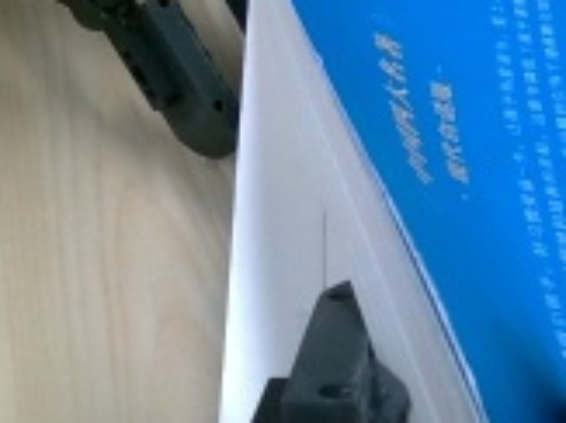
In this photo, of pixel 140,216 and pixel 348,355, the more distant one is pixel 140,216.
Of the two, pixel 157,57 and pixel 71,64, the one nearest the camera is pixel 157,57.
From the viewpoint of this photo, pixel 92,46 is 25.4 centimetres away.
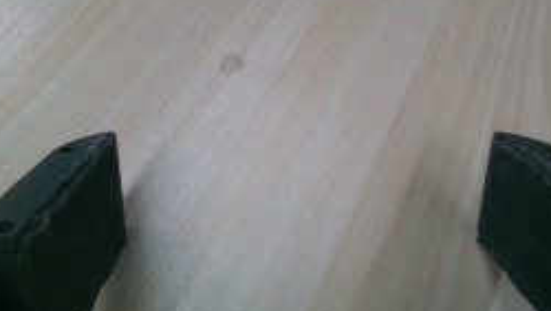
Of the two, pixel 208,1 and pixel 322,285, the one nearest the camera is pixel 322,285.
From the viewpoint of this photo, pixel 342,104 is 12.0 centimetres away.
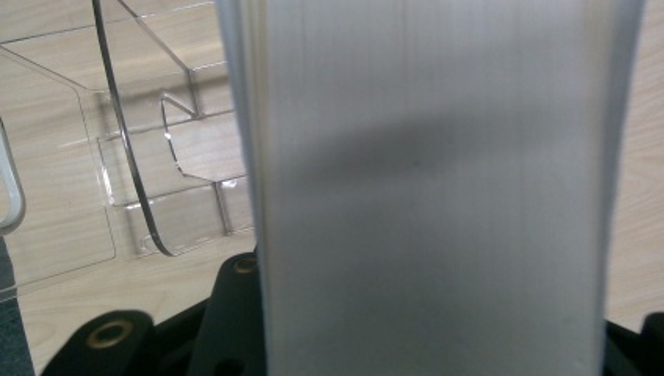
Of the two, pixel 168,171 and pixel 184,328, the one nearest the camera is pixel 184,328.
From the viewpoint of this photo, pixel 33,57 is 27.3 centimetres away.
